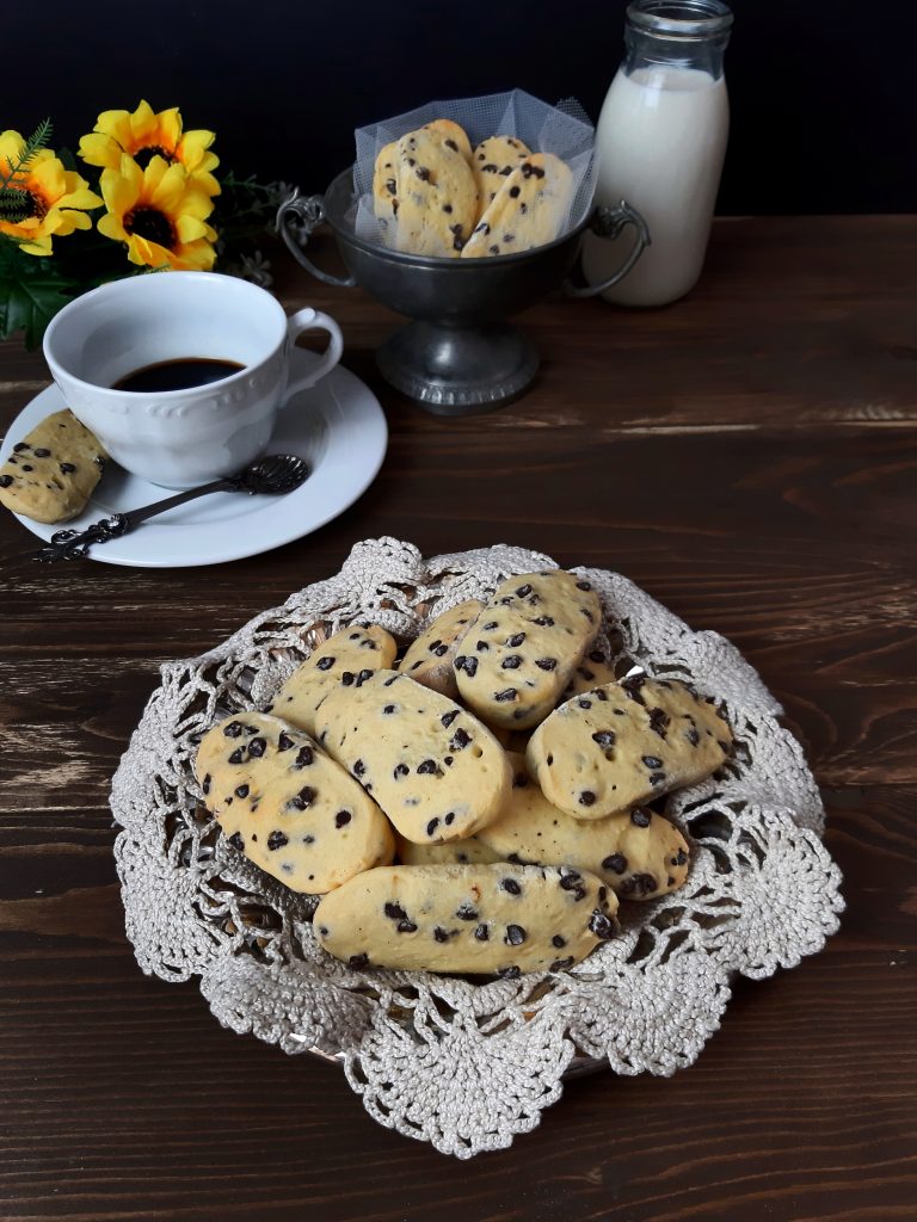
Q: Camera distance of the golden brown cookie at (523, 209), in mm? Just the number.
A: 643
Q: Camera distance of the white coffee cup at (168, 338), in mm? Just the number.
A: 656
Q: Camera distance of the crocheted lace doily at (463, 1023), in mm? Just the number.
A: 460
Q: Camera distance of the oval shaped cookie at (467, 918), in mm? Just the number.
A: 463
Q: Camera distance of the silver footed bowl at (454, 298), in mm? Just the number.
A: 650
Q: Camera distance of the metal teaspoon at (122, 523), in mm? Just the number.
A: 610
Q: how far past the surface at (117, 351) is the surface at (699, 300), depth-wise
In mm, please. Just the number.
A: 124
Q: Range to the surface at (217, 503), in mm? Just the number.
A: 634
